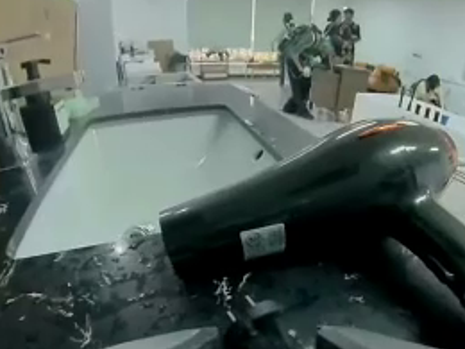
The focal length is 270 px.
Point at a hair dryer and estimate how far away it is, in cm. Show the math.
Position in the image: (371, 169)
Opposite edges: (293, 157), (328, 240)
Span in pixels = √((328 − 293)² + (240 − 157)²) = 90 px
True span ≈ 5.8 cm
Distance = focal length × true span / span in pixels = 270 × 5.8 / 90 = 17.4 cm
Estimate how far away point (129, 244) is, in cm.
19.7
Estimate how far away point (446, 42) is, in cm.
376.0
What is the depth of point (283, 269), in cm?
18.1
